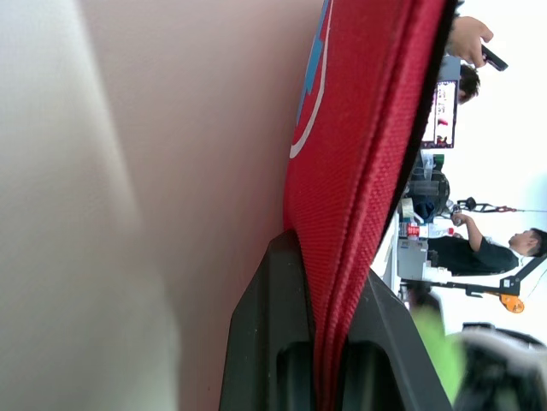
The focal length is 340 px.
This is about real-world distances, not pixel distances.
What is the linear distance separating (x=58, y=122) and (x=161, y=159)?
24 mm

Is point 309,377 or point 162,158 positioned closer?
point 309,377

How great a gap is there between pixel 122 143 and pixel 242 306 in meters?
0.047

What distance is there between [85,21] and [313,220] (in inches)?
2.53

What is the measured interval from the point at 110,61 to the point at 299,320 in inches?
2.74

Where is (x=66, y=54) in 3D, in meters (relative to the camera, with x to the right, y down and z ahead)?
(-0.043, -0.032, 0.067)

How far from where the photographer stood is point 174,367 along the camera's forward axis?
0.084 metres

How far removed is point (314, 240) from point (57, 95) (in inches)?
2.35

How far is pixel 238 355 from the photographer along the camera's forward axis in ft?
0.187

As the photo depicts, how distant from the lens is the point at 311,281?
0.064 meters

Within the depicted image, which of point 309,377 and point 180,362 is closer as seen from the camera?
point 309,377

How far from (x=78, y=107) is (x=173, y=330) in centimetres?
5.8

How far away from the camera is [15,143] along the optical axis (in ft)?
0.200

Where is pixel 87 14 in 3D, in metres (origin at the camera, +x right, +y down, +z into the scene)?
(-0.041, -0.042, 0.070)

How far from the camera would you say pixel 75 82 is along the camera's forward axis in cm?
6.9

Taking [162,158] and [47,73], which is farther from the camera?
[162,158]

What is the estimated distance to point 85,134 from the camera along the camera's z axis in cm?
7.1

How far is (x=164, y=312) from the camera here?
84mm

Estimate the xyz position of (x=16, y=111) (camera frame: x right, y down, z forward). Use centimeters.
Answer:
(-4.8, -1.8, 6.1)

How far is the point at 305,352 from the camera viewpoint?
0.055m

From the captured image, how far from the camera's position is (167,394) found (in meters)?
0.083
